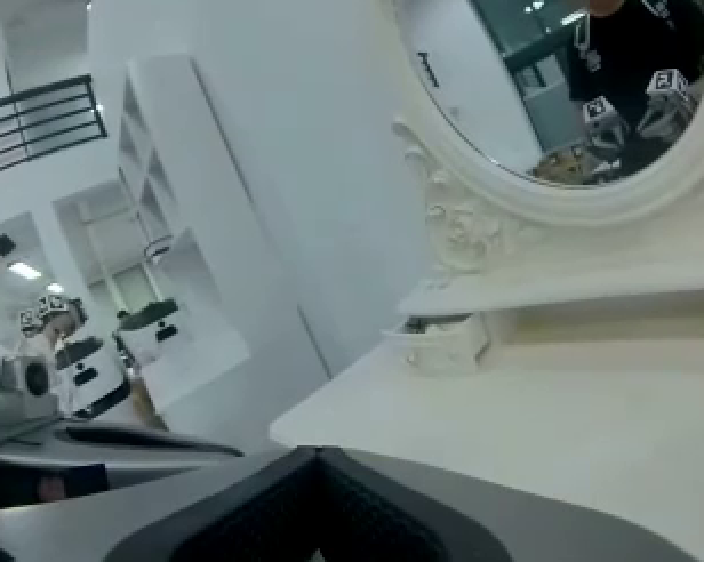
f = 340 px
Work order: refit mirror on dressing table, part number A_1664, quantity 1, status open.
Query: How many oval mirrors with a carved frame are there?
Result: There is one oval mirror with a carved frame.
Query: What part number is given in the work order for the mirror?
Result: The part number given is A_1664.
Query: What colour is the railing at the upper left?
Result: The railing is black.
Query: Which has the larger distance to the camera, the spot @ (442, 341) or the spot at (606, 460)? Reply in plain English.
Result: Probably the spot @ (442, 341).
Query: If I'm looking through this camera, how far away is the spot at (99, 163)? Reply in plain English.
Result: I'd say 270.4 centimetres.
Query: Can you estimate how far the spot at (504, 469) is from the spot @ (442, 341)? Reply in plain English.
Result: Straight line: 21.8 centimetres.
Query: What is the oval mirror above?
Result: A white tabletop.
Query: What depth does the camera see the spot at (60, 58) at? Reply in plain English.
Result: It's roughly 267.6 centimetres from the lens.
